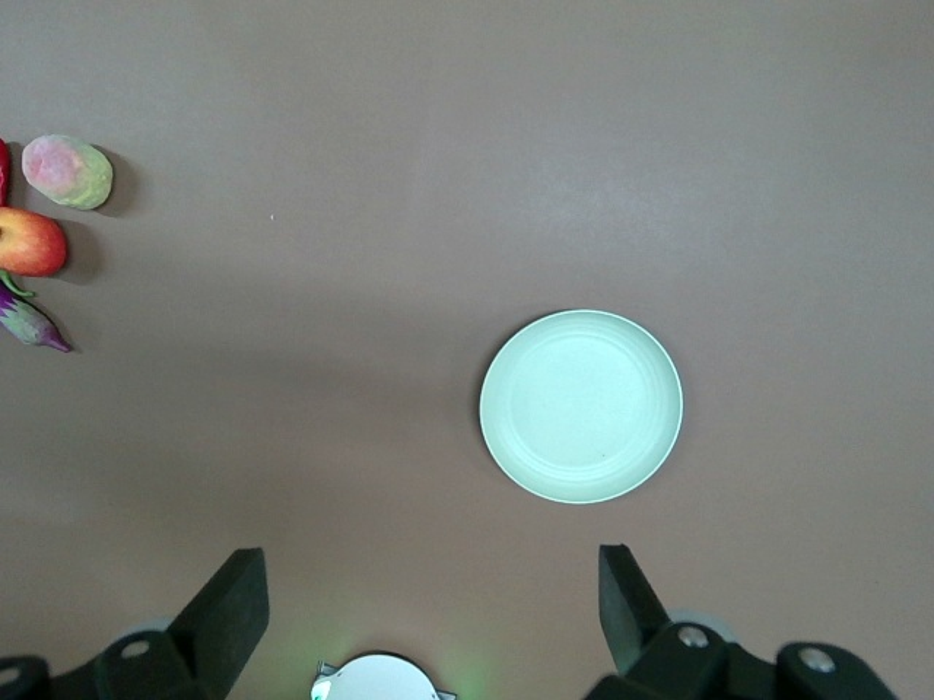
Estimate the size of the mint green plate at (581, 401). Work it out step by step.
Actual size ≈ 22.1 cm
Opposite edges: (480, 406), (682, 406)
Size in the image = 682 - 480 = 202 px
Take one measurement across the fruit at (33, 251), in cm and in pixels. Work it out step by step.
Actual size ≈ 6.9 cm
Opposite edges: (33, 213), (33, 276)
Size in the image = 276 - 213 = 63 px
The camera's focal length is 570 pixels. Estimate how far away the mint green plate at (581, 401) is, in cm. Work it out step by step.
Distance = focal length * actual size / size in the image = 570 * 22.1 / 202 = 62.4 cm
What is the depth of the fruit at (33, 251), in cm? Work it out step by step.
Distance = focal length * actual size / size in the image = 570 * 6.9 / 63 = 62.4 cm
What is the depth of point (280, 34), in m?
0.594
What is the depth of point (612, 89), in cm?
58.2
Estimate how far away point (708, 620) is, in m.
0.678
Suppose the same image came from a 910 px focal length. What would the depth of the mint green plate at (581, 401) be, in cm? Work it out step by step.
Distance = focal length * actual size / size in the image = 910 * 22.1 / 202 = 99.6 cm
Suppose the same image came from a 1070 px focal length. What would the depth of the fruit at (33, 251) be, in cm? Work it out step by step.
Distance = focal length * actual size / size in the image = 1070 * 6.9 / 63 = 117.2 cm
